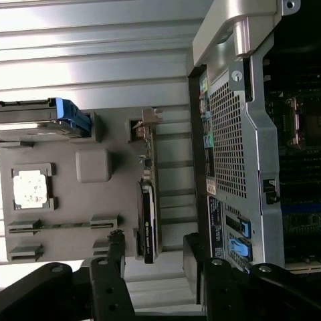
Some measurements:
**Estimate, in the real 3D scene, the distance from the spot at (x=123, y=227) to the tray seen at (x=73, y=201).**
0.078 meters

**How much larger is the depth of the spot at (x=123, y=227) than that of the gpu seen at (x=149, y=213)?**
0.073 meters

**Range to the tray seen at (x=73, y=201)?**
0.352 meters

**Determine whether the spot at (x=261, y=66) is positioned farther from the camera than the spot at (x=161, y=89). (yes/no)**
no

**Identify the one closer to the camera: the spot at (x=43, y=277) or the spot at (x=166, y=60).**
the spot at (x=43, y=277)

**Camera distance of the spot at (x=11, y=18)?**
0.347 meters

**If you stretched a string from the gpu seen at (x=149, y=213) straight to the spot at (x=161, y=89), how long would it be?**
0.176 meters

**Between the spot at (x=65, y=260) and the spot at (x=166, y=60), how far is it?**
0.311 meters

